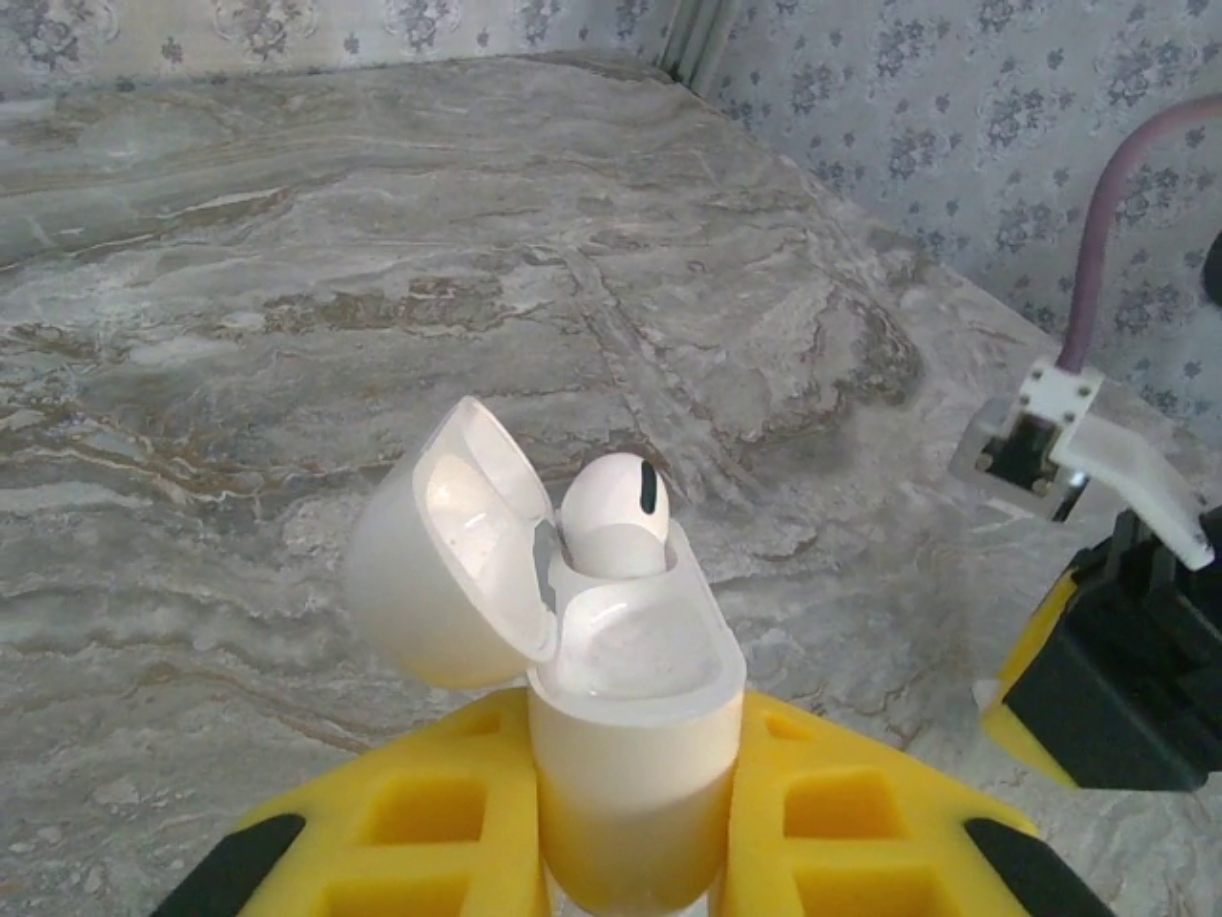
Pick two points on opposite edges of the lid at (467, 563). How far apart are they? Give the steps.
Real size ≈ 2.2 cm
Edge pixels: (385, 480), (555, 651)
Apparent size = √((555 − 385)² + (651 − 480)²) = 241 px
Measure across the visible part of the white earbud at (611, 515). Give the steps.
Real size ≈ 1.4 cm
Edge pixels: (560, 515), (669, 515)
Apparent size = 669 − 560 = 109 px
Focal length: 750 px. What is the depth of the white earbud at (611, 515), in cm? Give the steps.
Distance from the camera = focal length × real size / apparent size = 750 × 1.4 / 109 = 9.6 cm
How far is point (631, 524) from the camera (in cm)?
9.2
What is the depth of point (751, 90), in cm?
74.1
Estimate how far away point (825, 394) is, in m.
0.429
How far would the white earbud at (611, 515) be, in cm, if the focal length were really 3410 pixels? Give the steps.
Distance from the camera = focal length × real size / apparent size = 3410 × 1.4 / 109 = 43.8 cm
